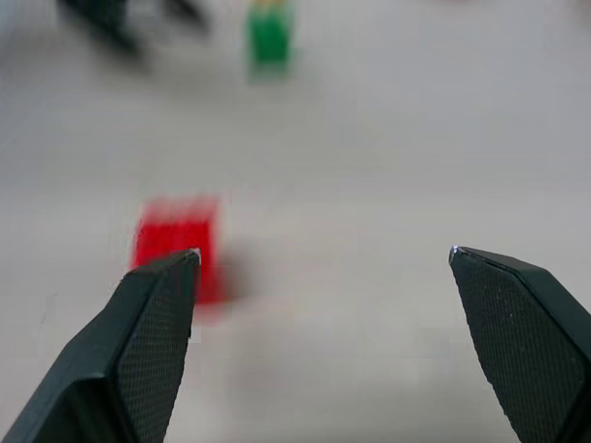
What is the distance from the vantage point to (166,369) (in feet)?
0.24

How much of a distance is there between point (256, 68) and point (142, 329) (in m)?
0.25

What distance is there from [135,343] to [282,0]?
267mm

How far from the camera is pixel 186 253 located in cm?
9.5

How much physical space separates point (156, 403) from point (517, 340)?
6.9 cm

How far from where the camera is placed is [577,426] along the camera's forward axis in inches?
2.42

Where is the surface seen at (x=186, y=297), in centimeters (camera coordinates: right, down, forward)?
(-2.5, 1.8, 8.9)

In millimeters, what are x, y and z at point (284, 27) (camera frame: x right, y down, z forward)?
(-8, -137, 270)

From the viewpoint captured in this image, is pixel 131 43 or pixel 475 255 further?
pixel 131 43

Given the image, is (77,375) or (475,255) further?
(475,255)

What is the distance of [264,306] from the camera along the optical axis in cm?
15.0

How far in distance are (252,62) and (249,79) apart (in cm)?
2.2

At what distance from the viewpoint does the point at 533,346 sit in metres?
0.07

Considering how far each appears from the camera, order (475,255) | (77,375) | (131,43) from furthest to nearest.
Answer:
1. (131,43)
2. (475,255)
3. (77,375)

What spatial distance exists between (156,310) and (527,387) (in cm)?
7.0

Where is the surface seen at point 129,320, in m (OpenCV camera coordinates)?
(-0.028, 0.017, 0.064)

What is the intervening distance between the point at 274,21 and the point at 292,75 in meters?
0.04

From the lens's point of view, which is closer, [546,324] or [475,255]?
[546,324]

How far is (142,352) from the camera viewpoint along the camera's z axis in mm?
65

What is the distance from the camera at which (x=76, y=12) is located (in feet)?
0.82

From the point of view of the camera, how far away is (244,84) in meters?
0.26

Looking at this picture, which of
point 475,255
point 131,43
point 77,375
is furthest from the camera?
point 131,43

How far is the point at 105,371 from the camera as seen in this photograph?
0.06 metres
